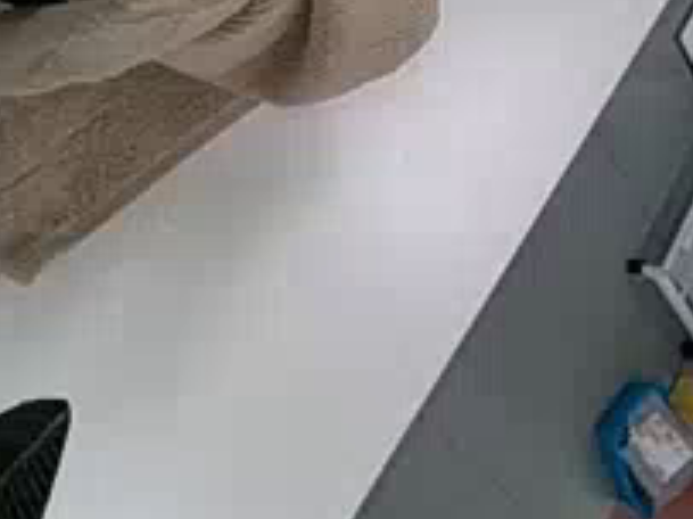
What distance is there between the spot at (141, 141) and the spot at (534, 329)? Roughly is fine. Use a full sentence. Answer: The real-world distance between the spot at (141, 141) and the spot at (534, 329) is approximately 150 centimeters.
Need depth of the spot at (172, 517) from the camera. Roughly is fine. Use a full sentence. Answer: In this image, the depth of the spot at (172, 517) is roughly 32 centimeters.
Does the spot at (462, 315) appear closer to the camera than the spot at (339, 117) in this picture? Answer: No
